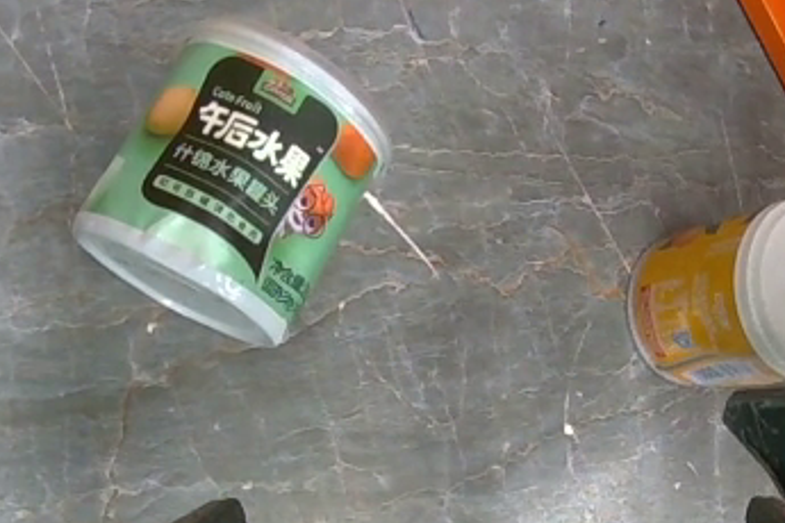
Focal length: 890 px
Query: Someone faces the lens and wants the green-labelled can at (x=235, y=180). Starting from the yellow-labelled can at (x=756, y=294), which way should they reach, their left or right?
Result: right
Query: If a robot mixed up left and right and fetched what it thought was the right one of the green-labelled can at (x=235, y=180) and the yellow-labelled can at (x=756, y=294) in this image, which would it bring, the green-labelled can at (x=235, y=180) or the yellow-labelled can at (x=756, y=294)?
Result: the green-labelled can
